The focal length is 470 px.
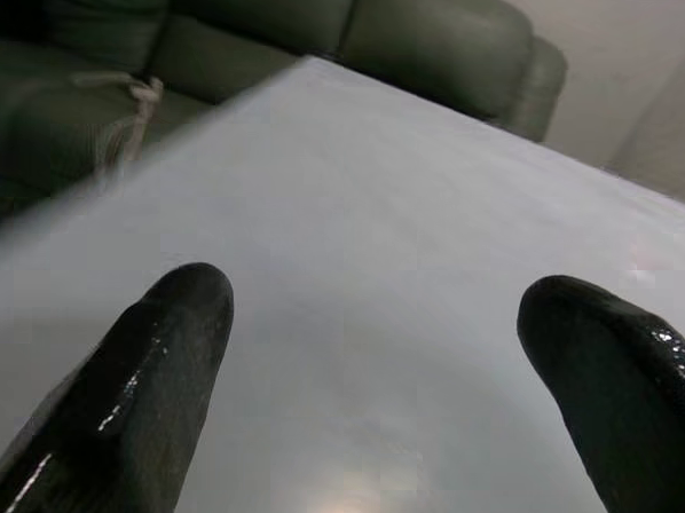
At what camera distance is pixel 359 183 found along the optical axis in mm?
325

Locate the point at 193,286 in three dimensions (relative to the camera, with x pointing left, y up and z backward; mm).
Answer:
(28, -6, -87)

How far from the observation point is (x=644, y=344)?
0.07 metres

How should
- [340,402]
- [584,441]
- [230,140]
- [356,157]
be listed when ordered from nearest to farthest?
[584,441]
[340,402]
[230,140]
[356,157]

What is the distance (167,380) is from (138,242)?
0.13 meters

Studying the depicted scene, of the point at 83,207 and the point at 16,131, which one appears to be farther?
the point at 16,131

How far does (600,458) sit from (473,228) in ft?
0.88

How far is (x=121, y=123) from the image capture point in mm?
929

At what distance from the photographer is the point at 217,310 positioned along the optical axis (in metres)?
0.09

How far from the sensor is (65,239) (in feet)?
0.54

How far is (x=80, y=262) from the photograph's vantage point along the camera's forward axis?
0.16m

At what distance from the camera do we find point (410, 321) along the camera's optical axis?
20.6 cm

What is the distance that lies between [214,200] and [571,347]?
0.18 m

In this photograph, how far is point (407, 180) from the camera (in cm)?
37.2

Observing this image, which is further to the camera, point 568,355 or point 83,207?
point 83,207

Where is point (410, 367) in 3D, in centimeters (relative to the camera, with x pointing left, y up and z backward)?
(-2.6, -4.2, -17.9)

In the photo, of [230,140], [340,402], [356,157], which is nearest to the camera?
[340,402]

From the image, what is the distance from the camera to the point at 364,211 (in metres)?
0.29

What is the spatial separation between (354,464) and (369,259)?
120 millimetres

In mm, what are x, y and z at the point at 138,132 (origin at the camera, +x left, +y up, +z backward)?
(410, 250, -930)

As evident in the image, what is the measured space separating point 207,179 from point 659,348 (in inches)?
8.73
